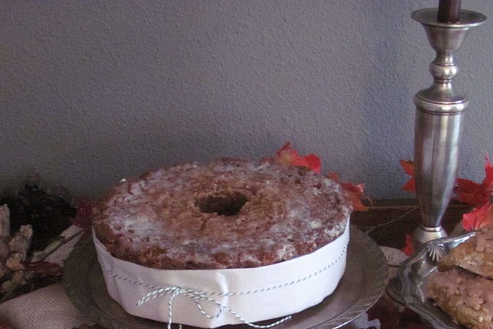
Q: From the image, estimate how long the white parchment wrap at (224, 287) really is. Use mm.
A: About 214 mm, I think.
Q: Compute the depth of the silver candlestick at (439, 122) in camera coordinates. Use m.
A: It's 1.257 m away.
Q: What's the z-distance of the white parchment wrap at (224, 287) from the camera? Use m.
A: About 1.118 m from the camera.
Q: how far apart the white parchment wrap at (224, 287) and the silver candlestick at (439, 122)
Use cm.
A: 31.0 cm
